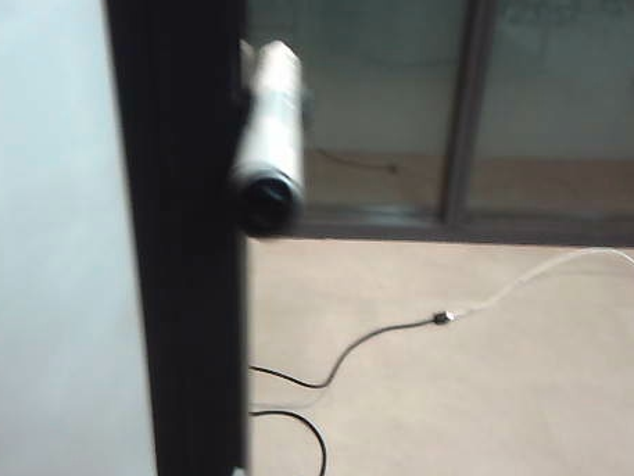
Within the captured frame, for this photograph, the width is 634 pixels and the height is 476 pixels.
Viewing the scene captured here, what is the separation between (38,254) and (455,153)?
4.902ft

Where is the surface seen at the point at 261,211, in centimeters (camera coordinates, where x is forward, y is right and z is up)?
(14.4, -1.3, 0.6)

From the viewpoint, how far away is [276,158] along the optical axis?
0.150 metres

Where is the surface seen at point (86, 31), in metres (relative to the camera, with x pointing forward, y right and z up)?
(0.179, -0.065, 0.058)

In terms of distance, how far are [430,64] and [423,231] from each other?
1.524 feet

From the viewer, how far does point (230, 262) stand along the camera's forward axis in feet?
0.654

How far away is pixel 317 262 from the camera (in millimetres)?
1774

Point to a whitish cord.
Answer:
(544, 265)

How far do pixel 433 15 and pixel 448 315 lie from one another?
0.722 metres

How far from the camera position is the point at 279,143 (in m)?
0.159

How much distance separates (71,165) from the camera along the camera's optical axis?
0.649 feet

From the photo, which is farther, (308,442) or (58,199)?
(308,442)

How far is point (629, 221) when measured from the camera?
1750 millimetres

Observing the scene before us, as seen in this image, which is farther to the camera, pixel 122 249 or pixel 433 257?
pixel 433 257

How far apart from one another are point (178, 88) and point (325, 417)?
1182 mm

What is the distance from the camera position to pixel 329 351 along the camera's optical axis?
145.2cm

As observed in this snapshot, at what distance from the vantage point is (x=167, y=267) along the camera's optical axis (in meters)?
0.204

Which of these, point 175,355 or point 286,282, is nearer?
point 175,355
